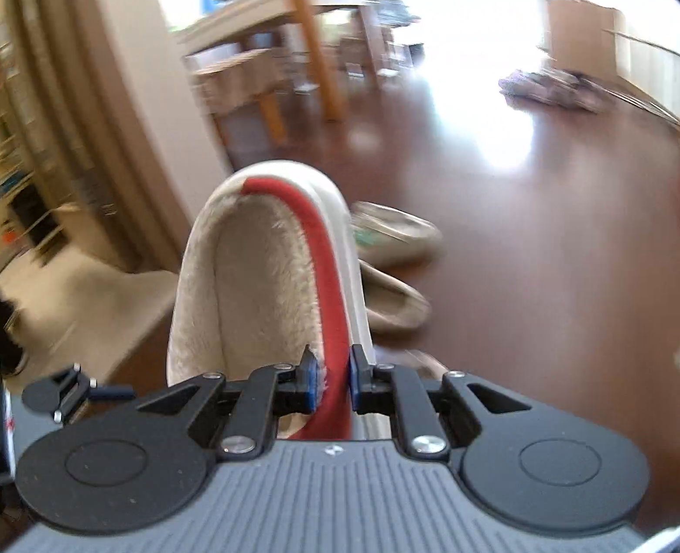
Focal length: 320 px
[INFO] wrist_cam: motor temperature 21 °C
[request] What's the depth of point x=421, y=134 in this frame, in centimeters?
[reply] 101.1 centimeters
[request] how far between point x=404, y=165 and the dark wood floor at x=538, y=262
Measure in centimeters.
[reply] 49.1 centimeters
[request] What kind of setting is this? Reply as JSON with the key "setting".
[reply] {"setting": "indoor room"}
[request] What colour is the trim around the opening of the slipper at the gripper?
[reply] Red
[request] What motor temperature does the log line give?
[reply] The log line gives a motor temperature of 21 °C.
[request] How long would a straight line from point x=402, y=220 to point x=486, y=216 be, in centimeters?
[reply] 20.3 centimeters
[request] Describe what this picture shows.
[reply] A dark gripper holds up a fleece-lined slipper, with more footwear on the floor behind it and wooden furniture in the background.
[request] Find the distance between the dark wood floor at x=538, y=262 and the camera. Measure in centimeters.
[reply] 49.9 centimeters
